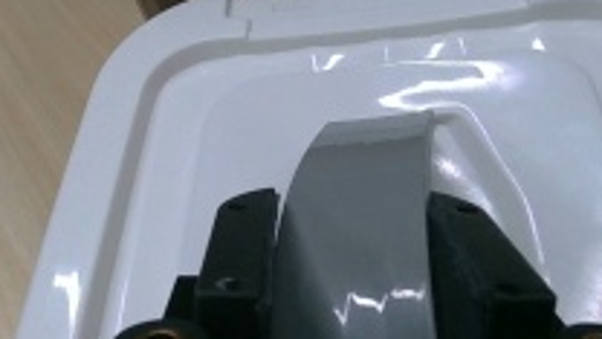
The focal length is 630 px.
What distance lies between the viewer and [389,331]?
0.07 meters

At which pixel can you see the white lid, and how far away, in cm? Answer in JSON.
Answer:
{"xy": [568, 137], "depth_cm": 13.6}

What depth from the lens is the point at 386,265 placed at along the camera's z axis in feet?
0.26

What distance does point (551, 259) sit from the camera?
115mm

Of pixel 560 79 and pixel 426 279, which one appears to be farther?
pixel 560 79

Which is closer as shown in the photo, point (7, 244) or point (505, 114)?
point (505, 114)

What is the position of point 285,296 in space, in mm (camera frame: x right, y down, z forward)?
(-2, 16, 80)

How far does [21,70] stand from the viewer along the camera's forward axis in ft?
1.01

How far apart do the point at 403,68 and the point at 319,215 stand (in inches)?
3.50

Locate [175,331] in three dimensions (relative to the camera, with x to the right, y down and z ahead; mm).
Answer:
(-13, 17, 66)

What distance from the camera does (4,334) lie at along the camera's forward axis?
8.36 inches

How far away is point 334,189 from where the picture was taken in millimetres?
90

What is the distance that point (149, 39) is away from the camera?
0.19m

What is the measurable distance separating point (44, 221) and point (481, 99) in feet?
0.57

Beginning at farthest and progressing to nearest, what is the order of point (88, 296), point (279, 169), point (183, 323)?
point (279, 169) → point (88, 296) → point (183, 323)

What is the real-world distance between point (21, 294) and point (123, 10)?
16.7 cm

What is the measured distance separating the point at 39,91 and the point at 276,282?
0.25 m

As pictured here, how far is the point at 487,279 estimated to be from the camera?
0.226ft
